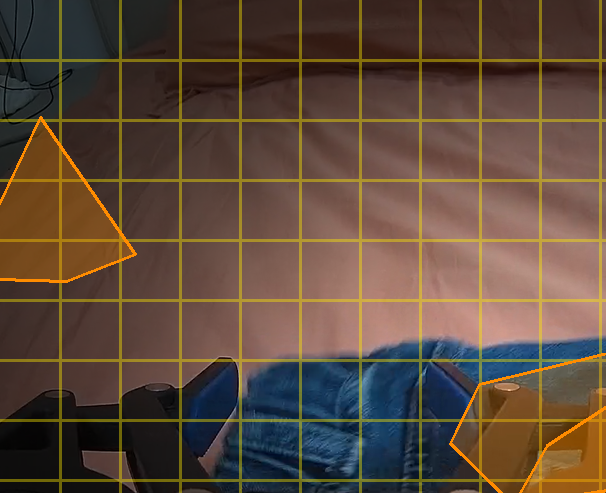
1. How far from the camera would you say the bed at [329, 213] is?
Estimated at 375 mm.
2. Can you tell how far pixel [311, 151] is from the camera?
Somewhere near 454 mm.
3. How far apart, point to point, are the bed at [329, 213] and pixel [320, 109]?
Close to 191 mm.
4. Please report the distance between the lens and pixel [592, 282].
Roughly 262 mm from the viewpoint.
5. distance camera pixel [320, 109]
514 mm, roughly.
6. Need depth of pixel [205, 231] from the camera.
Looks like 392 mm.
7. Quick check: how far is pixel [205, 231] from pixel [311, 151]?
About 138 mm, straight-line.
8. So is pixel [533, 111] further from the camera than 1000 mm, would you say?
No
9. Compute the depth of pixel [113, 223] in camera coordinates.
Estimated at 432 mm.
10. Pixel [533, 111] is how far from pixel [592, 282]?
I get 245 mm.
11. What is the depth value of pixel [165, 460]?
Approximately 71 mm.
